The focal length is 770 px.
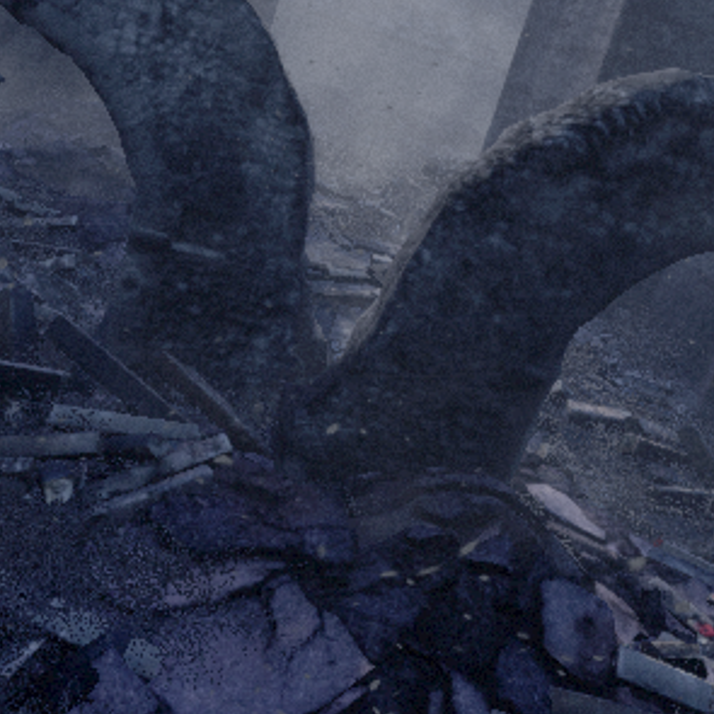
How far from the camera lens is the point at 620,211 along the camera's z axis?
5.52 metres

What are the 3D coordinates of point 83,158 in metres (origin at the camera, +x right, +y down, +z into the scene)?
(-3.77, -2.79, 10.62)

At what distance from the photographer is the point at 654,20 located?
427 inches

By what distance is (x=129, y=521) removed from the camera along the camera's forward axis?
5393 mm

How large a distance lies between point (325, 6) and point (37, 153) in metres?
21.3

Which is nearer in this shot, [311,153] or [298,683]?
[298,683]

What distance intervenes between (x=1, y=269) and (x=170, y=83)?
11.3ft

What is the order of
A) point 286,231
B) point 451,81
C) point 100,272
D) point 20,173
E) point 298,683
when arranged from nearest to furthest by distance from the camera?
point 298,683 → point 286,231 → point 100,272 → point 20,173 → point 451,81

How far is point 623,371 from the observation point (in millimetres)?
10682

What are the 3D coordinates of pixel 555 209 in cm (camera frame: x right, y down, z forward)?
(145, -109, 546)

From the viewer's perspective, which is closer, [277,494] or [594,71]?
[277,494]

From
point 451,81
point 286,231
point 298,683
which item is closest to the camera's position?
point 298,683

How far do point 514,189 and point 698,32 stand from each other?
8.00 m

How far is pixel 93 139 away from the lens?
12247mm

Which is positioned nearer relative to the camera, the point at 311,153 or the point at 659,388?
the point at 311,153

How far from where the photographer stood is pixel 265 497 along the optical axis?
18.6 feet

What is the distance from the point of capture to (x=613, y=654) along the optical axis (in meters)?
5.23

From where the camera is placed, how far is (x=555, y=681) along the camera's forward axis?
5.05 meters

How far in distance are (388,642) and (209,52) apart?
4.32 meters

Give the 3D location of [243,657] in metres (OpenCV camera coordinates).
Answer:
(-0.63, 1.66, 4.72)

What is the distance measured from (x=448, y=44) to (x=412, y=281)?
27518mm

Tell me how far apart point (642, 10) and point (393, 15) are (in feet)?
68.5

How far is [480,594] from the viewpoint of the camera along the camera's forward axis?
5011 millimetres
